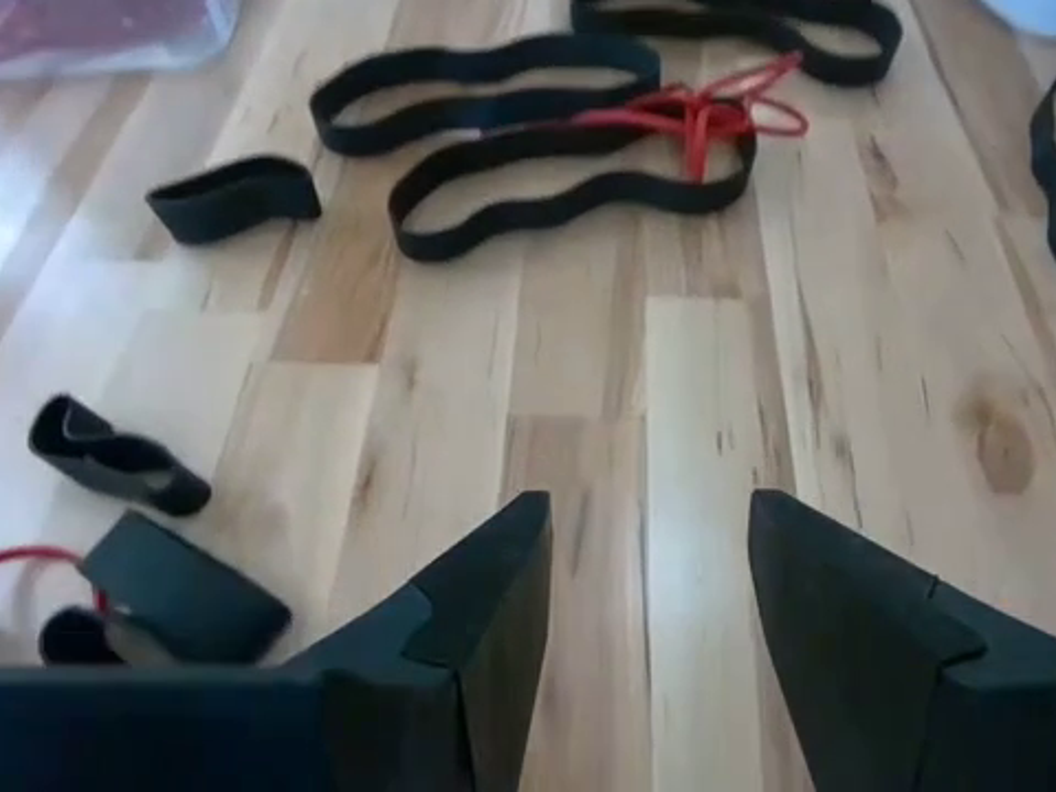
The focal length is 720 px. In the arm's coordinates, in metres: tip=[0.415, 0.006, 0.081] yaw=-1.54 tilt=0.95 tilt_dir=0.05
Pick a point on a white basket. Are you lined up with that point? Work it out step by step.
White basket: at (102, 40)
Going straight down, the gripper lands at: (644, 671)
Error right in the picture ≈ -0.227 m
Error up in the picture ≈ 0.259 m
Picture right, in the arm's axes = (cos(yaw), sin(yaw)) = (cos(-1.54), sin(-1.54)) = (0.031, -1.000)
Picture up, in the arm's axes = (-sin(yaw), cos(yaw)) = (1.000, 0.031)
Move = error right × picture right + error up × picture up = -0.227 × (0.031, -1.000) + 0.259 × (1.000, 0.031) = (0.252, 0.235) m
Goal = tip + move = (0.415, 0.006) + (0.252, 0.235) = (0.667, 0.241) m
Distance to move = √(0.252² + 0.235²) = 0.345 m
Lined up (within 0.02 m)? 0.345 ≥ 0.02, so no
